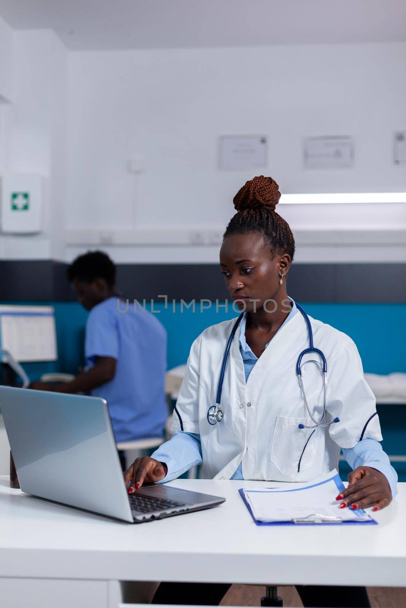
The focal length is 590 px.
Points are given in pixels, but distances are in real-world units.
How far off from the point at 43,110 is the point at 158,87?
68cm

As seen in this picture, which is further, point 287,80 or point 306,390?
point 287,80

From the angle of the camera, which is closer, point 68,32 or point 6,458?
point 6,458

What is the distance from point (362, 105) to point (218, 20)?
932 mm

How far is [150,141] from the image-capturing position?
11.5 feet

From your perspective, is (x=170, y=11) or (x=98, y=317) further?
(x=170, y=11)

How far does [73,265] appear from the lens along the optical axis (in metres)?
2.89

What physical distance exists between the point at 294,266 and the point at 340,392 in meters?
2.11

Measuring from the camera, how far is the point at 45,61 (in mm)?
3346

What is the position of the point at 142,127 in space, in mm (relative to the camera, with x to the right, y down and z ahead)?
(-362, -1047, 3521)

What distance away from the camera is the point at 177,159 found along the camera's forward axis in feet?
11.4

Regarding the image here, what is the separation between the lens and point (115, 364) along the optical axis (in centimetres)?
258

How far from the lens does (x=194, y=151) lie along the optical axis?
347 cm

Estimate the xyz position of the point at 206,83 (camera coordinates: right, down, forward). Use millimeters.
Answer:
(22, -1293, 3477)

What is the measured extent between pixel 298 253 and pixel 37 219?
57.7 inches

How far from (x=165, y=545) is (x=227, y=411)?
1.77ft

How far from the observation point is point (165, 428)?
3.22 metres

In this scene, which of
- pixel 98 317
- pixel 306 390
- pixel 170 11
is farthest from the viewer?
pixel 170 11

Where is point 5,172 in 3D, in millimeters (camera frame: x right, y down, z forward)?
(-1120, -748, 3363)

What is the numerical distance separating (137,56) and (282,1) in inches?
39.1

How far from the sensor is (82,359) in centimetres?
353

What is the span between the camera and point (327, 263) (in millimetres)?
3332

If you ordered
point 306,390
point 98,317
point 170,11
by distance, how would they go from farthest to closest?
point 170,11 → point 98,317 → point 306,390
